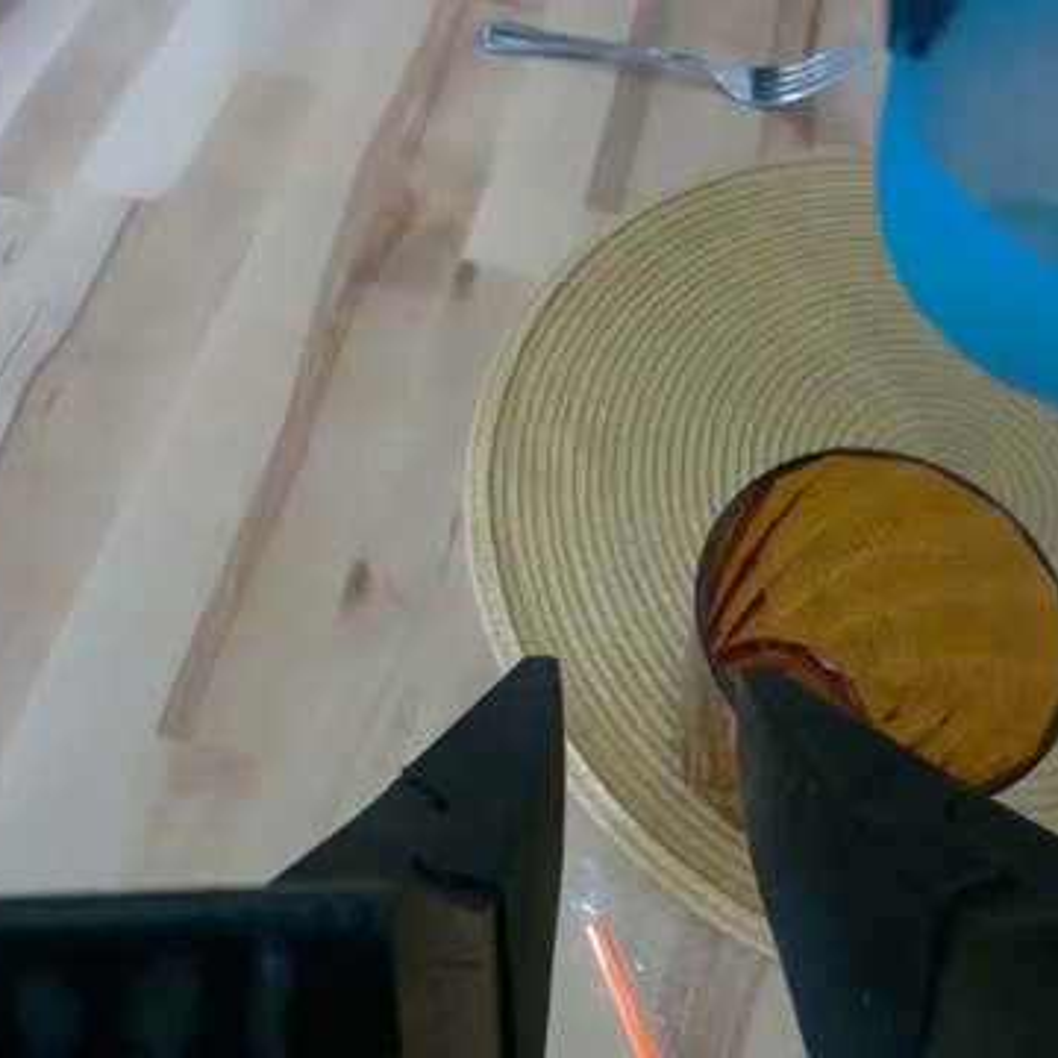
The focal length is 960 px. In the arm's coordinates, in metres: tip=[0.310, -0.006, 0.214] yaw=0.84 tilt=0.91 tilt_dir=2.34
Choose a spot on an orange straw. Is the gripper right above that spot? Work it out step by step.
Orange straw: pixel (636, 1012)
Spot straight below the gripper: (544, 977)
Error right in the image ~ 0.031 m
Error up in the image ~ -0.010 m
Image right, in the arm's axes = (cos(yaw), sin(yaw)) = (cos(0.84), sin(0.84)) = (0.667, 0.745)
Image up, in the arm's axes = (-sin(yaw), cos(yaw)) = (-0.745, 0.667)
Move = error right * image right + error up * image up = 0.031 * (0.667, 0.745) + (-0.010) * (-0.745, 0.667) = (0.028, 0.016) m
New position = tip + move = (0.310, -0.006) + (0.028, 0.016) = (0.338, 0.010) m
Distance to move = sqrt(0.028**2 + 0.016**2) = 0.032 m
Lined up (within 0.02 m)? 0.032 >= 0.02, so no
